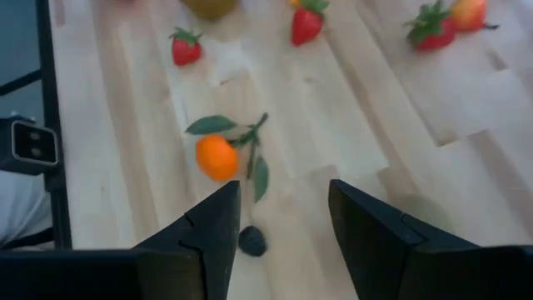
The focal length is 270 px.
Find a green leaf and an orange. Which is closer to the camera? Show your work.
Green leaf: pixel (211, 124), depth ≈ 25.4 cm
Orange: pixel (217, 155), depth ≈ 23.0 cm
Depths: 23.0 < 25.4
Closer to the camera: orange
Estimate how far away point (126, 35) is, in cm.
33.6
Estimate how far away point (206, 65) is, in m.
0.30
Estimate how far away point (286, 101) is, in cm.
27.1
